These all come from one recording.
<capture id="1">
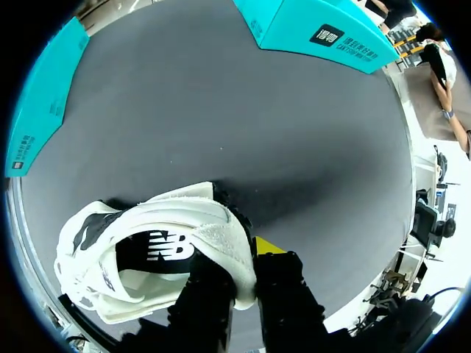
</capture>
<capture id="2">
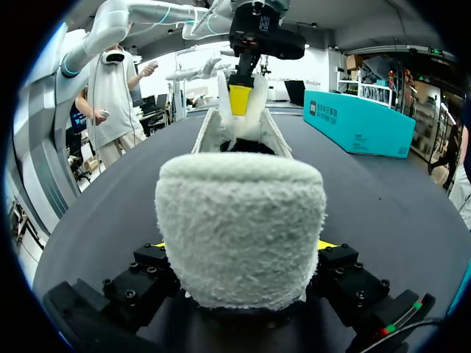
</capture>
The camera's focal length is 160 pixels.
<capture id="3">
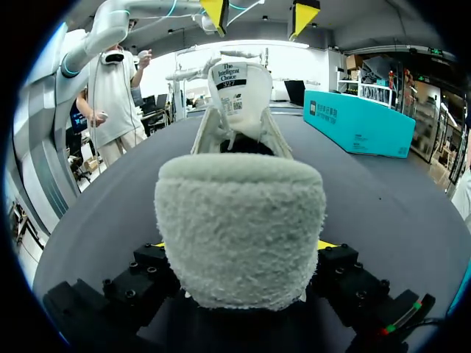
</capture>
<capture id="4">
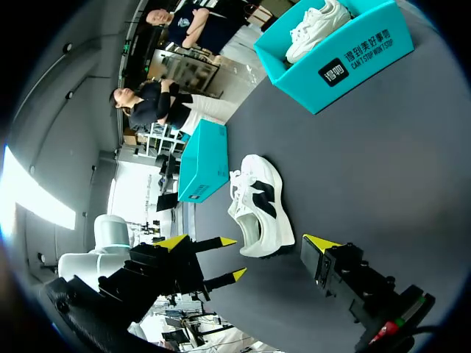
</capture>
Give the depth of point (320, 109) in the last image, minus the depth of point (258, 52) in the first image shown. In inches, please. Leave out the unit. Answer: 4.5
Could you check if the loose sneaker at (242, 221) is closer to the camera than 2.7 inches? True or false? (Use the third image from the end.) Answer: true
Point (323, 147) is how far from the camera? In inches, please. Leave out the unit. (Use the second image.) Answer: 13.5
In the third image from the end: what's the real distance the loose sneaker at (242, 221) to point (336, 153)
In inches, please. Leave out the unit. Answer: 13.9
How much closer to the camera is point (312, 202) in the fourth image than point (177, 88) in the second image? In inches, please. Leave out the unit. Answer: 51.1
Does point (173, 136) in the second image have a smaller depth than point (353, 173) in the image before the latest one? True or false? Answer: false
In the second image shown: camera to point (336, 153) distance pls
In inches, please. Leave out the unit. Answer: 12.5
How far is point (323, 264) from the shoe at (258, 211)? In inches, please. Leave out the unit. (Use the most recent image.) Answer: 10.5
